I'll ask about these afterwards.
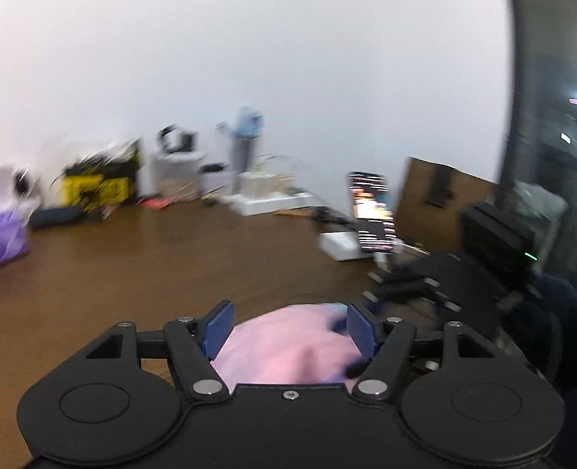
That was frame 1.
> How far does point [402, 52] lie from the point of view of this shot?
104.6 centimeters
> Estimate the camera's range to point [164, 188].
64.3 centimeters
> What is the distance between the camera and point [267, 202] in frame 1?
65.5 centimeters
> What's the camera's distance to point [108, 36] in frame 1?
45.0 centimeters
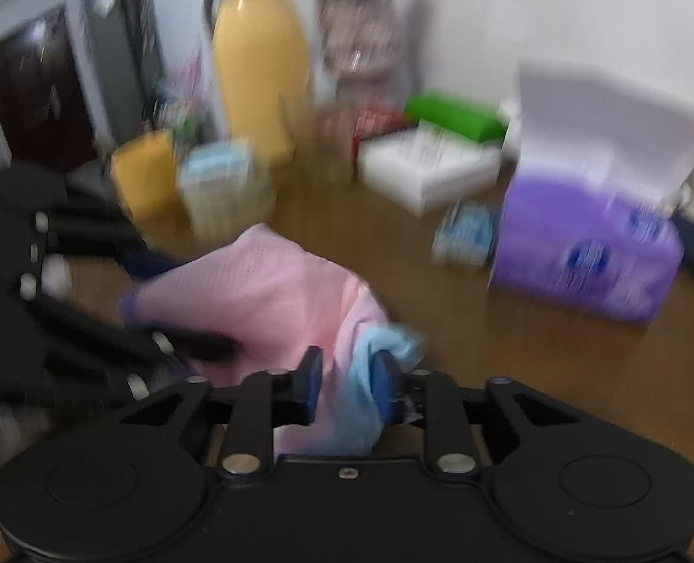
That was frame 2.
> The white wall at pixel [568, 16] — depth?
31.4 centimeters
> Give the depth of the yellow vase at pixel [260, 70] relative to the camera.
46.4 centimeters
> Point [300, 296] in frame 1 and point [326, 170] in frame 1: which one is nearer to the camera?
point [300, 296] in frame 1
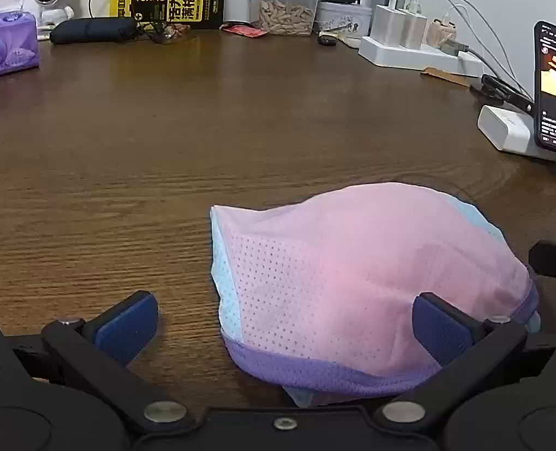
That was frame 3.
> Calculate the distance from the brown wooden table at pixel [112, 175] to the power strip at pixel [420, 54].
49.9 centimeters
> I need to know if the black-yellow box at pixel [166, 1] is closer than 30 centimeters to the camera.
no
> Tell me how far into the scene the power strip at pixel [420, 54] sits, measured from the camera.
55.9 centimeters
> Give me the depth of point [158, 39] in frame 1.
53.5 centimeters
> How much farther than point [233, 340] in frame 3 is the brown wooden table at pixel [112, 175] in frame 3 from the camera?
10.6 centimeters
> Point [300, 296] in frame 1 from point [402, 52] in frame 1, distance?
127.8 centimeters
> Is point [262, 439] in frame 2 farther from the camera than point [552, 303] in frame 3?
no
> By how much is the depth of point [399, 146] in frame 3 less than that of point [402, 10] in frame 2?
16.0 centimeters
